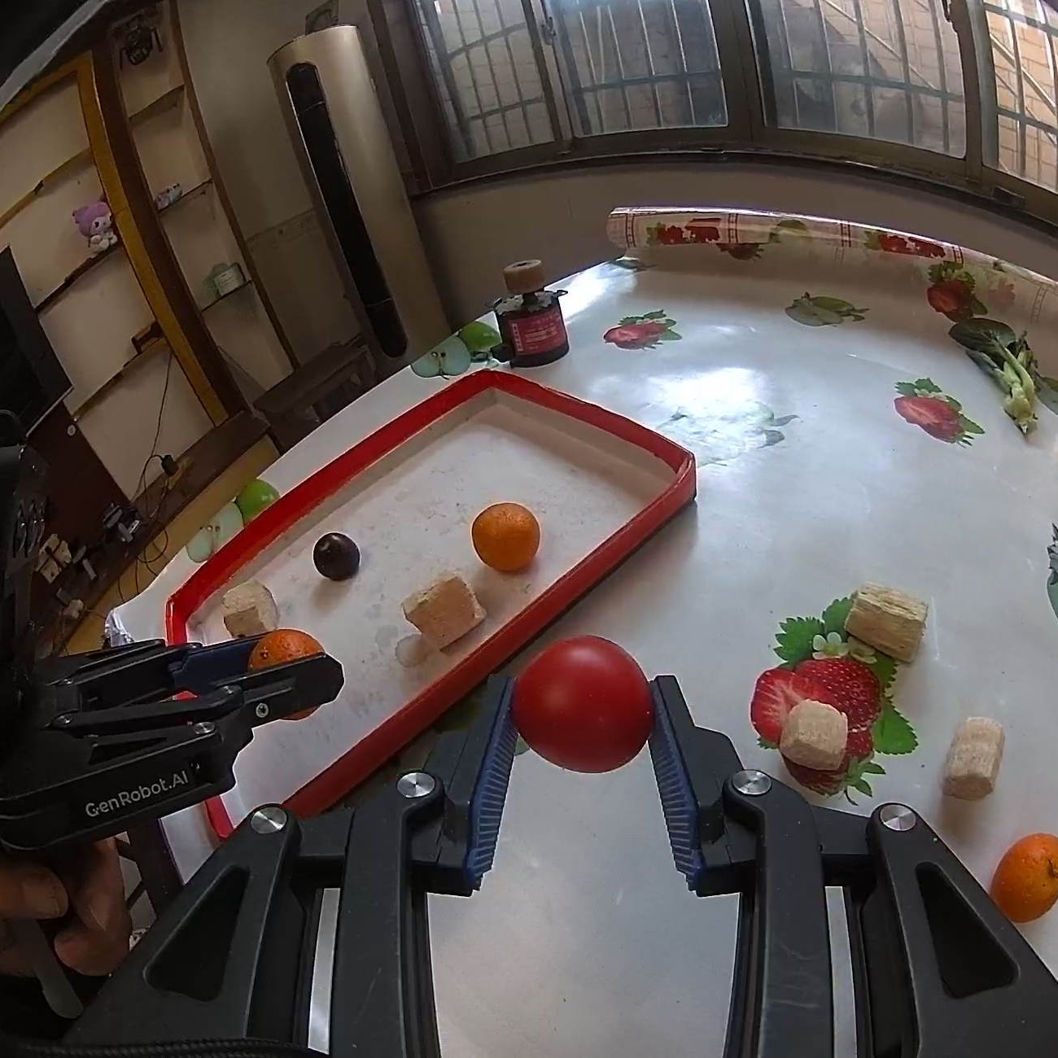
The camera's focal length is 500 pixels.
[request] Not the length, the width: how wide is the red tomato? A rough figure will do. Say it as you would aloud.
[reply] Three centimetres.
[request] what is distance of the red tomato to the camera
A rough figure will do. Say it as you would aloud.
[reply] Ten centimetres.
